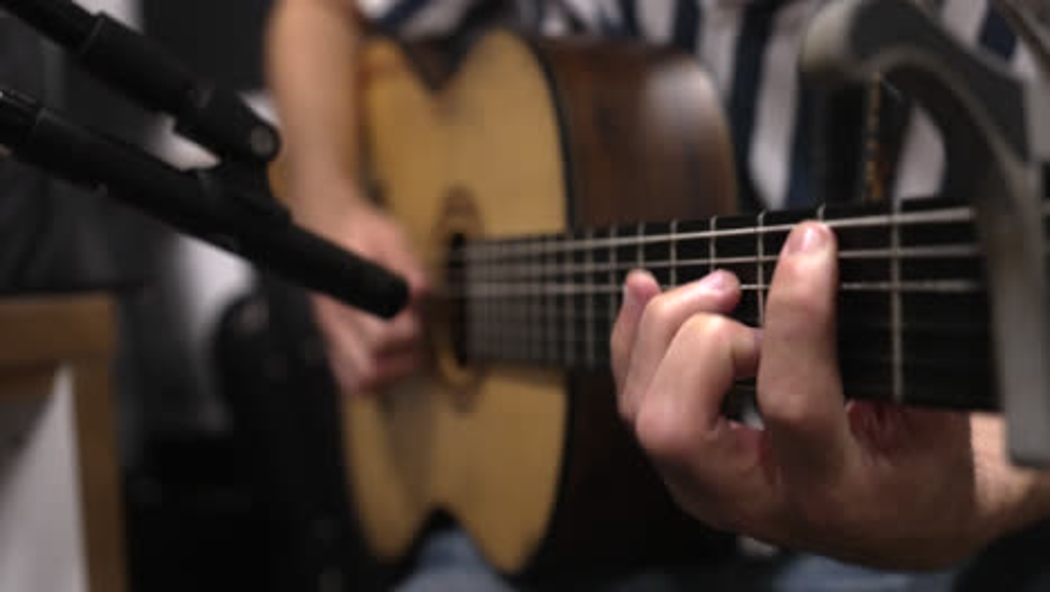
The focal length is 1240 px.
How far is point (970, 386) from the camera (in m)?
0.326
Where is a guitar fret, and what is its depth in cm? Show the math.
Position in the image: (896, 310)
Endpoints: (896, 200), (898, 402)
Apparent size = √((898 − 896)² + (402 − 200)²) = 202 px
True size ≈ 5.6 cm
Distance = focal length × true size / apparent size = 1240 × 5.6 / 202 = 34.4 cm
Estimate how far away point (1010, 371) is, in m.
0.308
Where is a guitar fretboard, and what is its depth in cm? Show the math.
Position in the image: (876, 294)
Endpoints: (449, 281), (983, 299)
Apparent size = √((983 − 449)² + (299 − 281)²) = 534 px
True size ≈ 15.2 cm
Distance = focal length × true size / apparent size = 1240 × 15.2 / 534 = 35.3 cm
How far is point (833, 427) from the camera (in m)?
0.362
